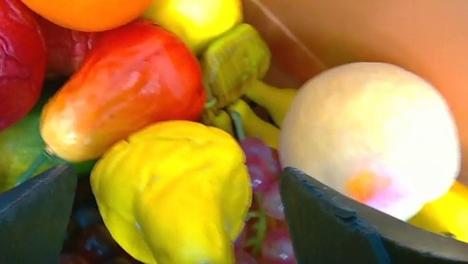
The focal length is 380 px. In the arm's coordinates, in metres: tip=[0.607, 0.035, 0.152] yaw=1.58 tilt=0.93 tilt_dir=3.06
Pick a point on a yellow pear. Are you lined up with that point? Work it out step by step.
Yellow pear: at (172, 198)
Spot straight below the gripper: (177, 178)
Gap right in the image ≈ -0.004 m
Gap up in the image ≈ -0.005 m
Image right, in the arm's axes = (cos(yaw), sin(yaw)) = (cos(1.58), sin(1.58)) = (-0.009, 1.000)
Image up, in the arm's axes = (-sin(yaw), cos(yaw)) = (-1.000, -0.009)
Move = gap right × image right + gap up × image up = -0.004 × (-0.009, 1.000) + (-0.005) × (-1.000, -0.009) = (0.005, -0.004) m
New position = tip + move = (0.607, 0.035) + (0.005, -0.004) = (0.612, 0.031) m
Distance to move = √(0.005² + (-0.004)²) = 0.006 m
Lined up (within 0.02 m)? 0.006 < 0.02, so yes
